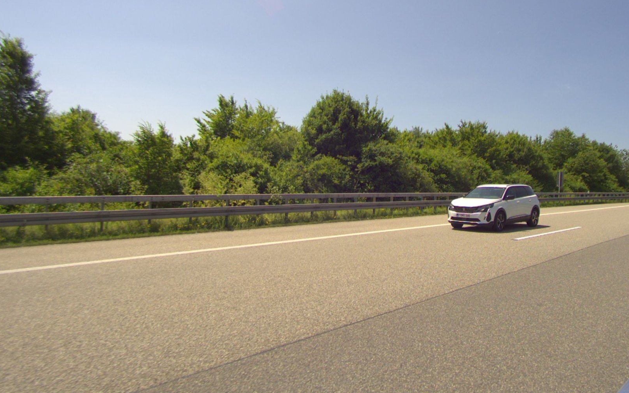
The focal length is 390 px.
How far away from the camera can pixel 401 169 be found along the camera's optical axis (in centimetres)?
2616

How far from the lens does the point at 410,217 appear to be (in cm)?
1894

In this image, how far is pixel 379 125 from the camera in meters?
28.7

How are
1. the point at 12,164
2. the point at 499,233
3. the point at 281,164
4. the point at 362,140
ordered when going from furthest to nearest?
the point at 362,140 > the point at 281,164 > the point at 12,164 > the point at 499,233

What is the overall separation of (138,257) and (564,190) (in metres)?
44.2

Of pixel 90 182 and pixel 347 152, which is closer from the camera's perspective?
pixel 90 182

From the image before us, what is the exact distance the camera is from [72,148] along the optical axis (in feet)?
60.0

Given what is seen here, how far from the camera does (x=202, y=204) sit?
48.3 feet

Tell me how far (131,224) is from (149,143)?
578 centimetres

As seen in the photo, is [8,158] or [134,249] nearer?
[134,249]

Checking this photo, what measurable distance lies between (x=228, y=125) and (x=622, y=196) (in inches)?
1797

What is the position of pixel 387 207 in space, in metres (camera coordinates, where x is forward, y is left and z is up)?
(19.28, -3.67, -0.51)

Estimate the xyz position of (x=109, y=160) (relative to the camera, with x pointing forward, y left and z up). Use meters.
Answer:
(18.65, 9.60, 1.66)

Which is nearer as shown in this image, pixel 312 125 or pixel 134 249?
pixel 134 249

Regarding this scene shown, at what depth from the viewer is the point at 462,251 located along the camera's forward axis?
8964 mm

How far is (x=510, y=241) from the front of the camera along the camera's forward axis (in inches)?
410

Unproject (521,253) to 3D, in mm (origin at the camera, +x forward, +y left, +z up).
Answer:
(8510, -4634, -1237)

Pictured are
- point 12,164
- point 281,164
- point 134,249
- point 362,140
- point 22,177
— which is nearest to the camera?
point 134,249

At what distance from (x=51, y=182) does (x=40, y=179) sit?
1.36ft

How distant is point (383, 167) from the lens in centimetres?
2497

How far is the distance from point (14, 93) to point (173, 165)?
21.5ft

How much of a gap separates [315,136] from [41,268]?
19.1 metres

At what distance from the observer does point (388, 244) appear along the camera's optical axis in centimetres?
1003
